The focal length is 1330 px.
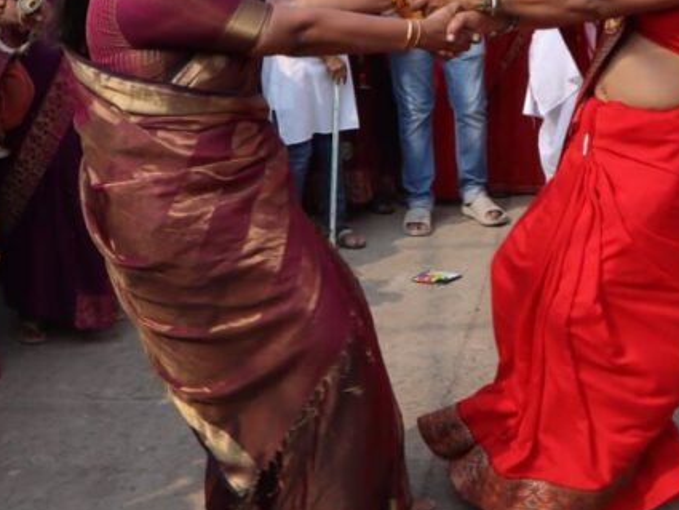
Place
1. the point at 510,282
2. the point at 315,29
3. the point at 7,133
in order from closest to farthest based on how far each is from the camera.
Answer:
the point at 315,29
the point at 510,282
the point at 7,133

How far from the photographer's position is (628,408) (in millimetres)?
3348

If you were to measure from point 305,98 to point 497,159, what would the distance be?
143cm

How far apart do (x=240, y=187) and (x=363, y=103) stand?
3.98m

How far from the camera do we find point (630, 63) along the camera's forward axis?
3394 millimetres

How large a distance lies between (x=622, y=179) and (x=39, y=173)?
8.49ft

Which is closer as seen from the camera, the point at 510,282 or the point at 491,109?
the point at 510,282

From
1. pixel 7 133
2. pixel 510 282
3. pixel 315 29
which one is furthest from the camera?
pixel 7 133

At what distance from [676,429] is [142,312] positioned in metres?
1.46

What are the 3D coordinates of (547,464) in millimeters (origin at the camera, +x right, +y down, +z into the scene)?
(529, 531, 3406)

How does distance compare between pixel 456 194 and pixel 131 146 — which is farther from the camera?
pixel 456 194

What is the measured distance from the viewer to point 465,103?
6.72 metres

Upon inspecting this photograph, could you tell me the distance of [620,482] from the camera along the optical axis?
3.39m

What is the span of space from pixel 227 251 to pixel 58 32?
70 cm

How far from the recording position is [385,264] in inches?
241

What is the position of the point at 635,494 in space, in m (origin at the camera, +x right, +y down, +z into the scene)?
(0.77, 0.63, 3.48)

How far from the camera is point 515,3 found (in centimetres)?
326

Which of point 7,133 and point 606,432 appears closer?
point 606,432

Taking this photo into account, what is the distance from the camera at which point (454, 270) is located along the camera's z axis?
19.4 ft

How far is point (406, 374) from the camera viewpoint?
4.65 m

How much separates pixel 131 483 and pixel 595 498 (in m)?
1.36

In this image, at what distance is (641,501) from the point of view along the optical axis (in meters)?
3.47

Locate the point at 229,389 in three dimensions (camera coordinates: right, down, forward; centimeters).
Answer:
(-25, 31, 315)
